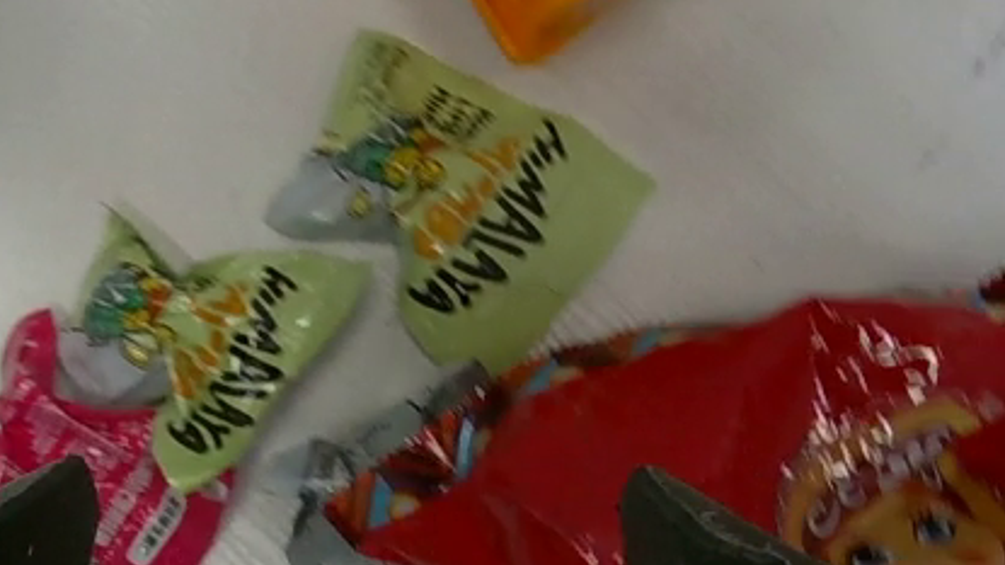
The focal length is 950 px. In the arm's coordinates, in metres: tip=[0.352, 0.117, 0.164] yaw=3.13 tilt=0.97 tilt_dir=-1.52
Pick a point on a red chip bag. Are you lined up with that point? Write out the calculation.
Red chip bag: pixel (887, 432)
Spot straight below the gripper: (405, 475)
Gap right in the image ~ 0.116 m
Gap up in the image ~ 0.011 m
Image right, in the arm's axes = (cos(yaw), sin(yaw)) = (cos(3.13), sin(3.13)) = (-1.000, 0.012)
Image up, in the arm's axes = (-sin(yaw), cos(yaw)) = (-0.012, -1.000)
Move = gap right * image right + gap up * image up = 0.116 * (-1.000, 0.012) + 0.011 * (-0.012, -1.000) = (-0.116, -0.010) m
Target = tip + move = (0.352, 0.117) + (-0.116, -0.010) = (0.236, 0.107) m
Distance to move = sqrt((-0.116)**2 + (-0.010)**2) = 0.116 m
Lined up (within 0.02 m)? 0.116 >= 0.02, so no
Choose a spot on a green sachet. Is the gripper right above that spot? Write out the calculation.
Green sachet: pixel (504, 202)
Spot straight below the gripper: (405, 475)
Gap right in the image ~ 0.026 m
Gap up in the image ~ 0.079 m
Image right, in the arm's axes = (cos(yaw), sin(yaw)) = (cos(3.13), sin(3.13)) = (-1.000, 0.012)
Image up, in the arm's axes = (-sin(yaw), cos(yaw)) = (-0.012, -1.000)
Move = gap right * image right + gap up * image up = 0.026 * (-1.000, 0.012) + 0.079 * (-0.012, -1.000) = (-0.027, -0.079) m
Target = tip + move = (0.352, 0.117) + (-0.027, -0.079) = (0.325, 0.038) m
Distance to move = sqrt((-0.027)**2 + (-0.079)**2) = 0.083 m
Lined up (within 0.02 m)? 0.083 >= 0.02, so no
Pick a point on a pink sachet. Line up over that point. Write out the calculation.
Pink sachet: pixel (156, 537)
Spot straight below the gripper: (405, 475)
Gap right in the image ~ -0.084 m
Gap up in the image ~ -0.022 m
Image right, in the arm's axes = (cos(yaw), sin(yaw)) = (cos(3.13), sin(3.13)) = (-1.000, 0.012)
Image up, in the arm's axes = (-sin(yaw), cos(yaw)) = (-0.012, -1.000)
Move = gap right * image right + gap up * image up = -0.084 * (-1.000, 0.012) + (-0.022) * (-0.012, -1.000) = (0.084, 0.021) m
Target = tip + move = (0.352, 0.117) + (0.084, 0.021) = (0.436, 0.138) m
Distance to move = sqrt(0.084**2 + 0.021**2) = 0.087 m
Lined up before the move (within 0.02 m)? 0.087 >= 0.02, so no
